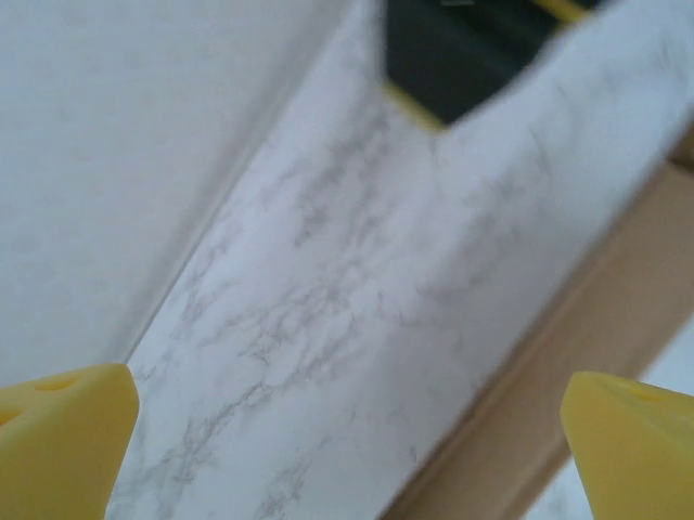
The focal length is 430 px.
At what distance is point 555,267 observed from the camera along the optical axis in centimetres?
36.9

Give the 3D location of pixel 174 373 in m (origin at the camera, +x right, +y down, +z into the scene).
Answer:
(-0.239, 0.160, 0.588)

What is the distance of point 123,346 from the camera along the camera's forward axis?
2.171ft

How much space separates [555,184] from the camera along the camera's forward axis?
0.389 m

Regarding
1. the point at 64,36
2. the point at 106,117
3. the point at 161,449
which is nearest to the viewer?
the point at 64,36

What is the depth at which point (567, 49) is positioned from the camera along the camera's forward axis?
420 millimetres

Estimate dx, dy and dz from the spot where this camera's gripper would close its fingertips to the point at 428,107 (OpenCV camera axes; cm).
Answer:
(3.1, -8.7, 6.5)

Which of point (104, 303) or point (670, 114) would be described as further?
point (104, 303)

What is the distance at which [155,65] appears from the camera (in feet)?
1.671

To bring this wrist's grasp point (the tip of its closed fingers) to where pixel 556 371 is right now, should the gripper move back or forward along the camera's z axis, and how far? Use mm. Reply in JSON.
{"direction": "forward", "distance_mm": 111}

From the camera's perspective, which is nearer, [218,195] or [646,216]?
[646,216]

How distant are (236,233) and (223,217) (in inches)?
1.74

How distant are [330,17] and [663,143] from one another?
0.480m

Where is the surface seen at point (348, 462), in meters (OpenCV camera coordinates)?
(0.003, 0.202, 0.418)

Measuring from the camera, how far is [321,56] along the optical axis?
2.020ft

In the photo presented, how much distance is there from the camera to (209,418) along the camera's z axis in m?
0.529

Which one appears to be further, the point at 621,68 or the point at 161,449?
the point at 161,449

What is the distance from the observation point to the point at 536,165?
0.404 meters

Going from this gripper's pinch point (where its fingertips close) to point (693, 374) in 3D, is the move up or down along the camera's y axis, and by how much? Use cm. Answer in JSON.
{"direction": "down", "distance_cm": 5.3}

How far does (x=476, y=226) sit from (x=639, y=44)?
0.219 meters

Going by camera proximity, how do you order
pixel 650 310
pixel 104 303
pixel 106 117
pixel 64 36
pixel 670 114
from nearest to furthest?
1. pixel 650 310
2. pixel 670 114
3. pixel 64 36
4. pixel 106 117
5. pixel 104 303

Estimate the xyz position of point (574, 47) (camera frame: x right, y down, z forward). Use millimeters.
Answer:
(227, -210, 417)

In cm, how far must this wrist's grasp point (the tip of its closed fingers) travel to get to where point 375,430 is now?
34.7

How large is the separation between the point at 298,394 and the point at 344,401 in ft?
0.198

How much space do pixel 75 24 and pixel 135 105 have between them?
99 mm

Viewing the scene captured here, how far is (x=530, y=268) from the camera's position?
0.380 meters

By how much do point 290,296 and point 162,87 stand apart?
0.306 metres
